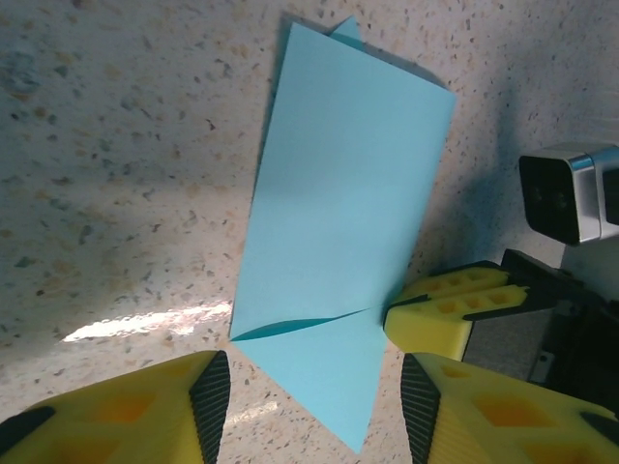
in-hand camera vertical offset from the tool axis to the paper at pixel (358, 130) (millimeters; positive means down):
-43
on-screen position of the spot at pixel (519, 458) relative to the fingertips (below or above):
below
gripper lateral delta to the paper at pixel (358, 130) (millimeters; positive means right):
16
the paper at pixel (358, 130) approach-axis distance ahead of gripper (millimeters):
76
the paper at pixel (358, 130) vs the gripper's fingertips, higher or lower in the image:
higher
